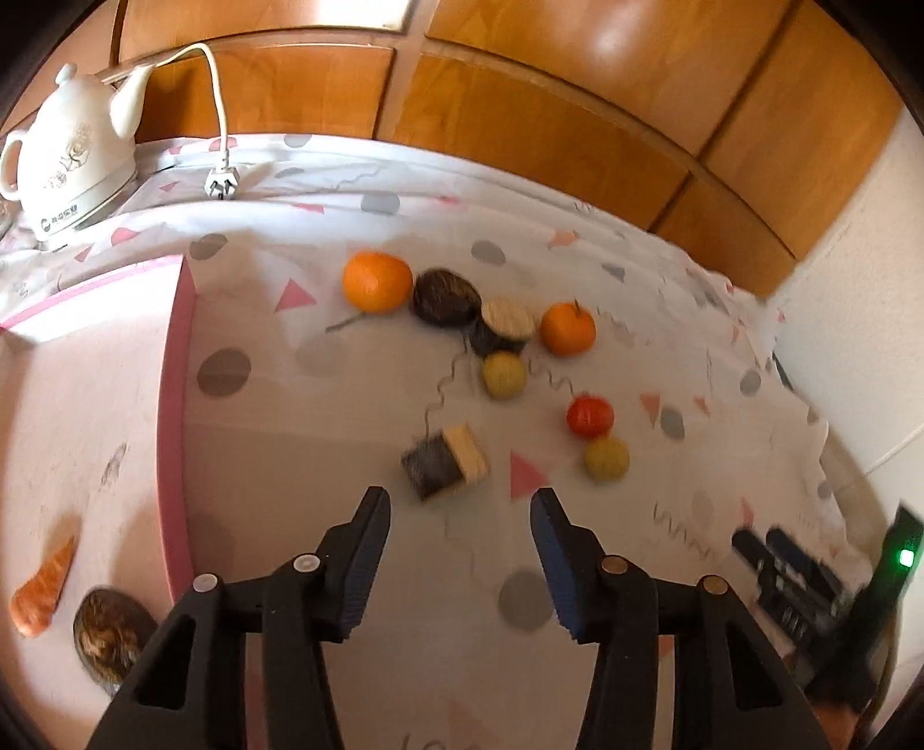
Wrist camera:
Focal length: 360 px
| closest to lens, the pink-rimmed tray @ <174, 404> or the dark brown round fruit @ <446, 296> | pink-rimmed tray |
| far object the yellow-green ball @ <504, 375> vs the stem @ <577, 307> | stem |
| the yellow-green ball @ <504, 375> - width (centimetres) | 2.6 |
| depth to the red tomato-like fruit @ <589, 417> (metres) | 0.194 |
